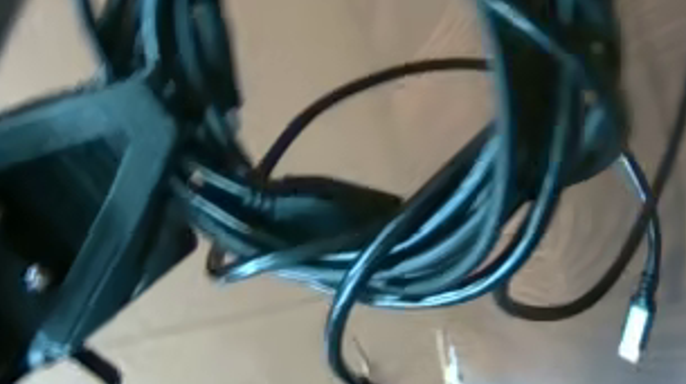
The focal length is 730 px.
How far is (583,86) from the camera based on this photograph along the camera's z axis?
147mm

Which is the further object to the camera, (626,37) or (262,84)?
(262,84)

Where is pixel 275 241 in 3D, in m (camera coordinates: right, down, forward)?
(-0.017, 0.012, 0.181)

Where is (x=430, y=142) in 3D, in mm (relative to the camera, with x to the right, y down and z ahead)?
(88, -50, 744)

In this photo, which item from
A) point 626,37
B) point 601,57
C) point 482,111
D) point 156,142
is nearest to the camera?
point 601,57

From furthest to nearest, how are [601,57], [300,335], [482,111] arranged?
[300,335]
[482,111]
[601,57]

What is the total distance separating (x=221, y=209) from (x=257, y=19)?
80.7cm

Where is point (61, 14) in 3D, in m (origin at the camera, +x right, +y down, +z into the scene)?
(-0.360, -0.228, 0.928)

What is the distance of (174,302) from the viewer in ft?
2.943

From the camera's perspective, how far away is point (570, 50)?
5.56 inches

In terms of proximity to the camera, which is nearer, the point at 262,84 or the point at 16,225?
the point at 16,225

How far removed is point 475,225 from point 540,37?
43 millimetres

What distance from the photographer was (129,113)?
0.168 meters

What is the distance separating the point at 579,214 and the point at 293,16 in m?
0.637

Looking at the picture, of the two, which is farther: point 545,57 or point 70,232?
point 70,232

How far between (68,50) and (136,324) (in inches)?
14.15

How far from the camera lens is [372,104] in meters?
0.944

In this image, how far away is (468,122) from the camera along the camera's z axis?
22.69 inches

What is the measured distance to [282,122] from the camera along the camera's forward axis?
3.088ft

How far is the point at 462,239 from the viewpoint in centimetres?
16.3

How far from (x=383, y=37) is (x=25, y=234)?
70.6 cm

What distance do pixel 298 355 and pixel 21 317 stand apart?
28.70 inches

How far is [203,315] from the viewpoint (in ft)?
2.944
